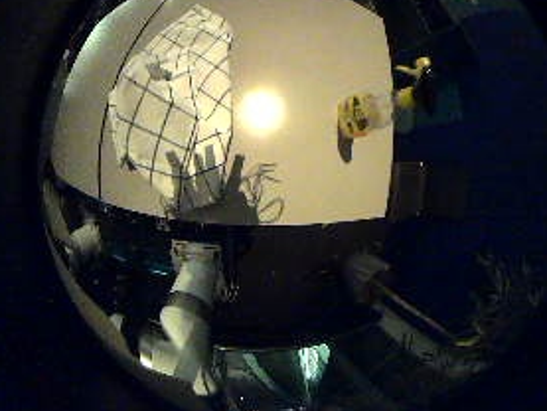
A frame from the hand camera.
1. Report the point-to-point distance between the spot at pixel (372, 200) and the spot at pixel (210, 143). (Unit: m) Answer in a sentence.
I'd say 0.416 m.
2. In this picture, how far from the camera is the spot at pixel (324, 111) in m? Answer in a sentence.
The spot at pixel (324, 111) sits about 0.281 m away.
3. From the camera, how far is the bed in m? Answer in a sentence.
There isn't a bed in this view.
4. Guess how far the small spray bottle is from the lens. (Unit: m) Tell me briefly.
Looks like 0.193 m.
